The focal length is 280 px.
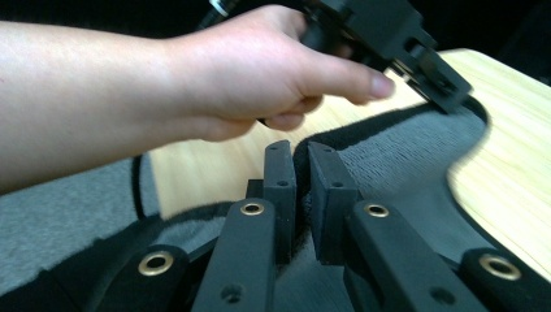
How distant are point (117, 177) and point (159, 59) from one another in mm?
1079

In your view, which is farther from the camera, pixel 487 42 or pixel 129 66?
pixel 487 42

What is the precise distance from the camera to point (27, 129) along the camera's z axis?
146mm

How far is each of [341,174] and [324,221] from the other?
0.015 meters

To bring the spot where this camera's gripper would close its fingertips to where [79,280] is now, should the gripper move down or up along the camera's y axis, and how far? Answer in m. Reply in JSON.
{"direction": "down", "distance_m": 0.100}

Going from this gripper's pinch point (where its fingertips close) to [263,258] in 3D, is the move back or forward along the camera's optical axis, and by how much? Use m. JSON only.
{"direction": "back", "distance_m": 0.058}

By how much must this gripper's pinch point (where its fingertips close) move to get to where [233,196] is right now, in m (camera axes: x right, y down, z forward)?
(-0.047, 0.031, 0.144)

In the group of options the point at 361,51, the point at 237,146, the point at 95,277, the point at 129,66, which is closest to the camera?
the point at 129,66

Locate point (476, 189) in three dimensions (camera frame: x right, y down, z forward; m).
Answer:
(0.200, 0.033, 0.279)

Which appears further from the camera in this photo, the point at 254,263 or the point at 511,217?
the point at 511,217

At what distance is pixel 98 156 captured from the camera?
170 millimetres

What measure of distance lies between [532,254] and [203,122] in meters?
0.282

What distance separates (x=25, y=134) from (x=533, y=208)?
1.312ft

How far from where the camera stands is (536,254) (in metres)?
0.232

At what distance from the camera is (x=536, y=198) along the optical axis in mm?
276

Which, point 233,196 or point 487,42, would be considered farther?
point 487,42

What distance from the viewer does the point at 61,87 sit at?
0.145m

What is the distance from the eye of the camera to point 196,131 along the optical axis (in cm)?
18.1

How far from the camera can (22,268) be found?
32.26 inches

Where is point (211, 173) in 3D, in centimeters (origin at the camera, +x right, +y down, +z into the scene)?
(-6.2, 1.7, 27.5)

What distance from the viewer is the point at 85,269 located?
9.80 inches

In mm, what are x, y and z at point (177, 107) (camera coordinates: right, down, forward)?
(-56, -28, 161)

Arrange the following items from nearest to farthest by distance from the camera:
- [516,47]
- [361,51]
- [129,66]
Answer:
[129,66], [361,51], [516,47]

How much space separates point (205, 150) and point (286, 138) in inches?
3.48

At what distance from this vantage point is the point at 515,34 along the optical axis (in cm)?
120.0

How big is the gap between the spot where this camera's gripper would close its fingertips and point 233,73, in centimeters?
7.2

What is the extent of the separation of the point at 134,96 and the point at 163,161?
139 mm
